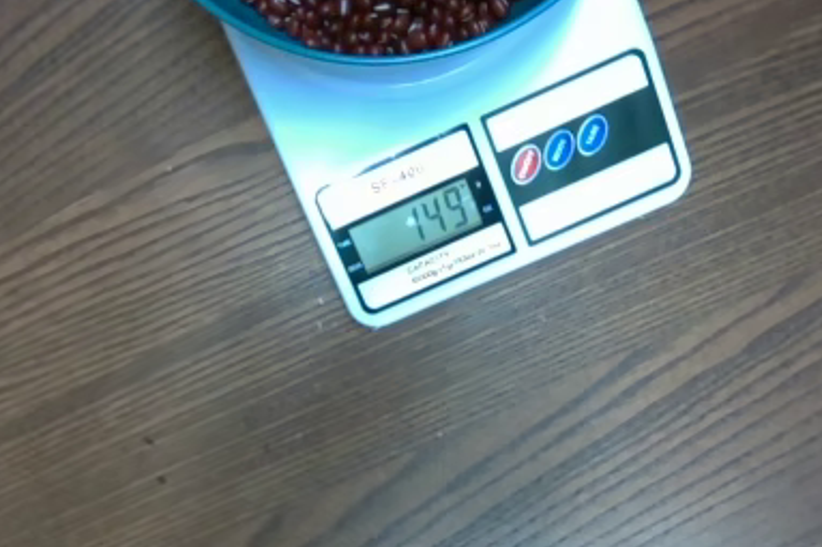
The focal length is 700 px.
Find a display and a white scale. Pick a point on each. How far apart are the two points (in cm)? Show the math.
Display: pixel (432, 217), depth ~ 28.9 cm
White scale: pixel (475, 157), depth ~ 28.2 cm
Difference in the image plane ~ 2.8 cm
Depth difference = 28.9 - 28.2 = 0.7 cm
Distance = sqrt(difference in the image plane**2 + depth difference**2) = sqrt(2.8**2 + 0.7**2) = 2.9 cm
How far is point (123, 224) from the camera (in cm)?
30.9
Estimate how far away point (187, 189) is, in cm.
30.7
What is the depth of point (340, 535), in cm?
32.4
